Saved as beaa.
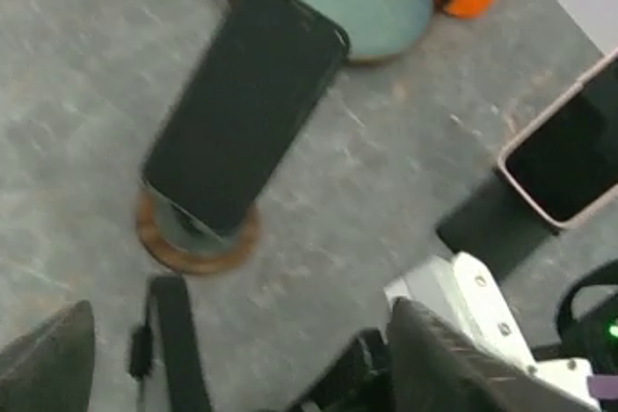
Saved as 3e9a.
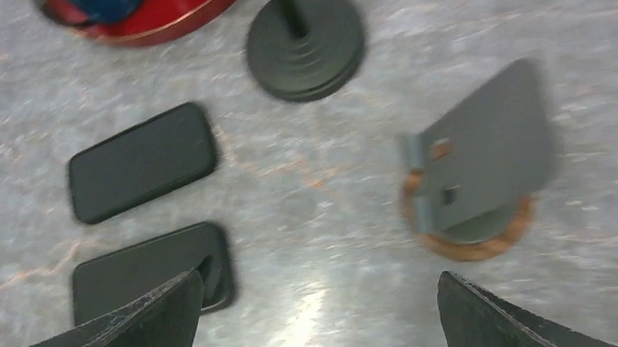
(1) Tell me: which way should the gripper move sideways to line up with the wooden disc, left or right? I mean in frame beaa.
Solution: left
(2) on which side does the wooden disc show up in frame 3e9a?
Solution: right
